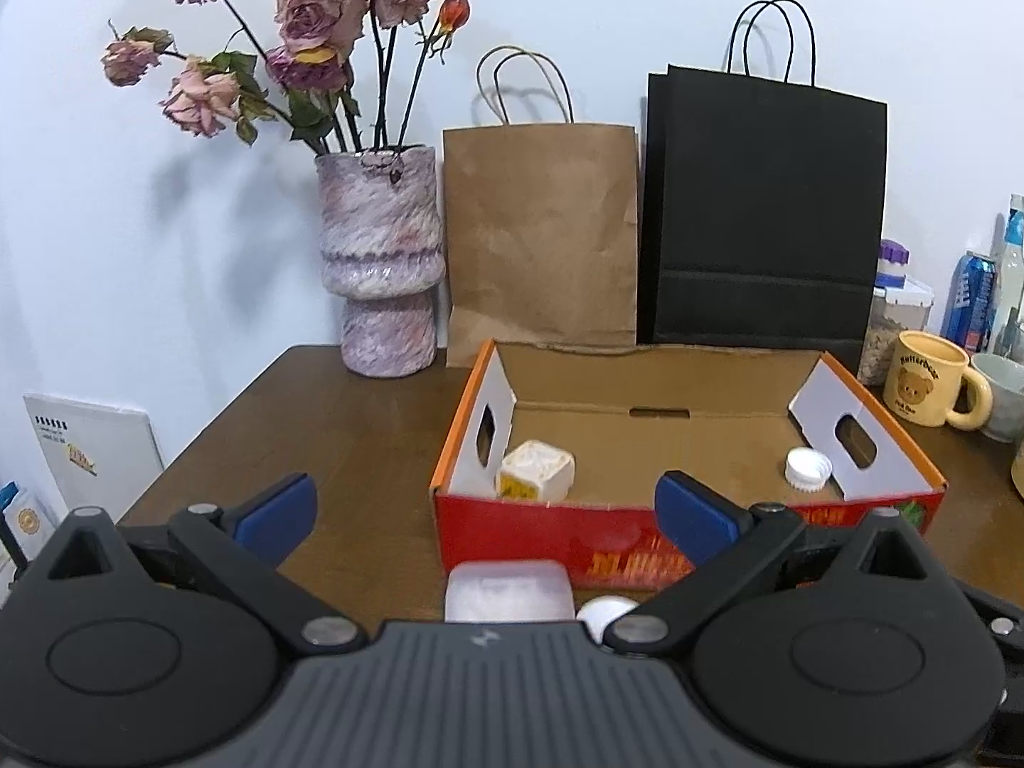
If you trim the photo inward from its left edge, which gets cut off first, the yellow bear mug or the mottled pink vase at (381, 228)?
the mottled pink vase
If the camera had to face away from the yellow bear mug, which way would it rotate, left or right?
left
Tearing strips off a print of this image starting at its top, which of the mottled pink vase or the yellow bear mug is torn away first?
the mottled pink vase
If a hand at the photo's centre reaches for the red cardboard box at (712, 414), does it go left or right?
right
